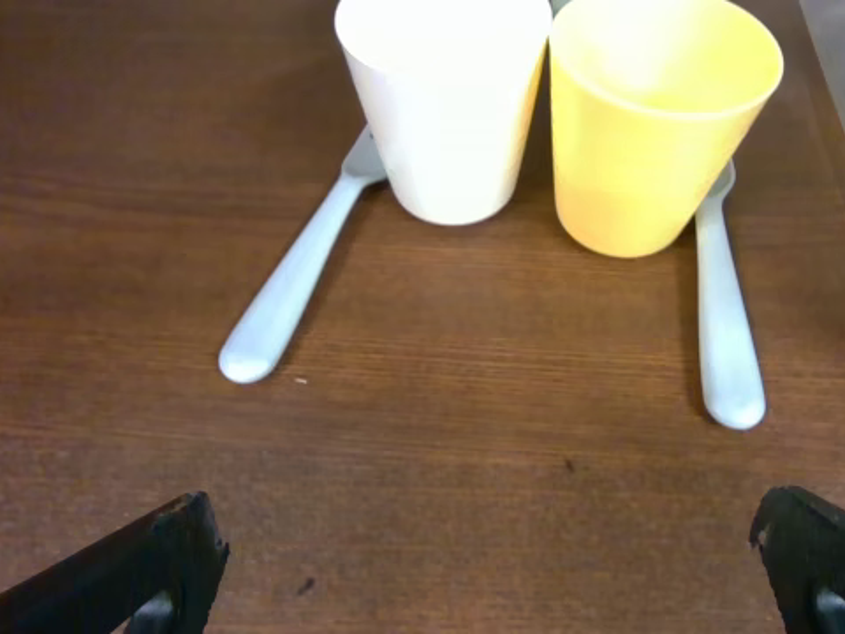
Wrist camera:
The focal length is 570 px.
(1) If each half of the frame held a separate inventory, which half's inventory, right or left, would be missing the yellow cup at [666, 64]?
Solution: Left
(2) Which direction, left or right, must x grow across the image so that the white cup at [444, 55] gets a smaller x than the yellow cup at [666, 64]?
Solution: Right
